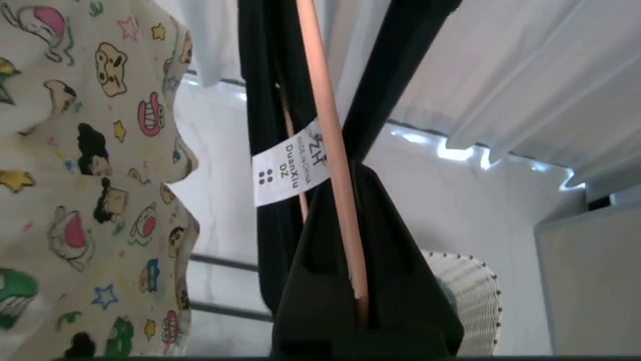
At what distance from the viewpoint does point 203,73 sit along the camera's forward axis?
1.25m

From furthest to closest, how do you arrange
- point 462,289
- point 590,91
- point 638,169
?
point 638,169 > point 590,91 > point 462,289

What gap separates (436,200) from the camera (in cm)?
126.8

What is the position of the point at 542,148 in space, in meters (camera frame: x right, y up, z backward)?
(0.932, 0.133, -1.329)

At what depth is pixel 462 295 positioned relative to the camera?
802mm

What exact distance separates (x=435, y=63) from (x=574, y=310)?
939 millimetres

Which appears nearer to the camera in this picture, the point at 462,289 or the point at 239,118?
the point at 462,289

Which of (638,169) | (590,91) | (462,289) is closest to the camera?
(462,289)

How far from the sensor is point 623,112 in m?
1.10

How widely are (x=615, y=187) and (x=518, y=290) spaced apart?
56.8 cm

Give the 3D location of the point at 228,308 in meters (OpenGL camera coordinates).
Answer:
(-0.281, -0.401, -1.015)

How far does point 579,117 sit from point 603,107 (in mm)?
72

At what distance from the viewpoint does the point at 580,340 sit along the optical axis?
1.02 metres

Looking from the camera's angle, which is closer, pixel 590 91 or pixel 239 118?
pixel 590 91

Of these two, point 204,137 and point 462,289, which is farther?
point 204,137

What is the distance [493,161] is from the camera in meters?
1.34

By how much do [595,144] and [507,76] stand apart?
57.8 centimetres

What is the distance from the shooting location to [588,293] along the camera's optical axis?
40.38 inches

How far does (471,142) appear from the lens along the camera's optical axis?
1.32m

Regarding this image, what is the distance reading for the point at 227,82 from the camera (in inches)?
52.35

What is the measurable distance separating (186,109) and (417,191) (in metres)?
0.96

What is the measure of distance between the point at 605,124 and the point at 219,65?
145.6cm

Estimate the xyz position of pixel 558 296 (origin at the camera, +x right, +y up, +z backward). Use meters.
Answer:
(0.845, -0.406, -1.121)
